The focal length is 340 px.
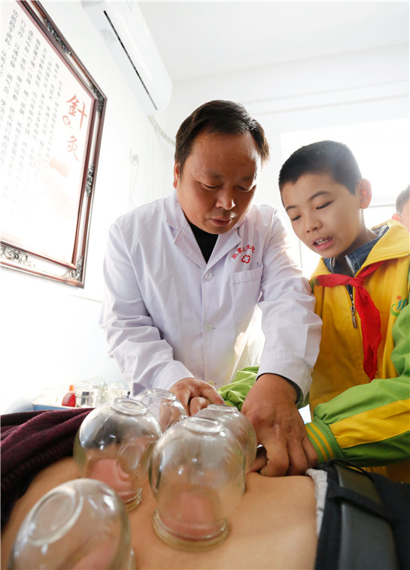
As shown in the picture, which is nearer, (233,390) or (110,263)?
(233,390)

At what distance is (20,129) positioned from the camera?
1.28m

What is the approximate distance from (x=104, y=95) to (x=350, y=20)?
1.71 meters

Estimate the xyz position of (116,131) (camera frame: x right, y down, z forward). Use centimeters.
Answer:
(-54, -94, 209)

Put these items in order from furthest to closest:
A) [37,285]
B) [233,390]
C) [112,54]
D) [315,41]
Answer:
[315,41] > [112,54] > [37,285] > [233,390]

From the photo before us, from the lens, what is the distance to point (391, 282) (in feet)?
2.58

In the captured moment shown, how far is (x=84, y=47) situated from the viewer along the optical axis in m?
1.75

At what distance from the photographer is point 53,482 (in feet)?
1.32

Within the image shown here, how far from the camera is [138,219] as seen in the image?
1.18 metres

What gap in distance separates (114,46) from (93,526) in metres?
2.29

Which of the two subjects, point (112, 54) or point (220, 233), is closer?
point (220, 233)

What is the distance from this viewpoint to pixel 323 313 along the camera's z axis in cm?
92

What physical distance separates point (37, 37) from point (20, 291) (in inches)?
41.1

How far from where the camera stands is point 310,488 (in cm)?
42

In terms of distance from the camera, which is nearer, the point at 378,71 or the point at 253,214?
the point at 253,214

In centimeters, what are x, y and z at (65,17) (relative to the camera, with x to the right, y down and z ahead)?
(-65, -125, 160)

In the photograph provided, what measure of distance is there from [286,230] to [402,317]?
61 cm

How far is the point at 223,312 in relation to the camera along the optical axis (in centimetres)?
112

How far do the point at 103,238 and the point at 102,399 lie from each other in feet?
2.85

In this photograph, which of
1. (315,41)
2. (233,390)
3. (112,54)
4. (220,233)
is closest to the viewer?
(233,390)

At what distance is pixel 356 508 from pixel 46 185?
1.49m

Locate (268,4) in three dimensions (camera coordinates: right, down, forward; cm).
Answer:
(39, -175, 213)

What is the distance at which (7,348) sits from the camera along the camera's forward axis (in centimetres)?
122
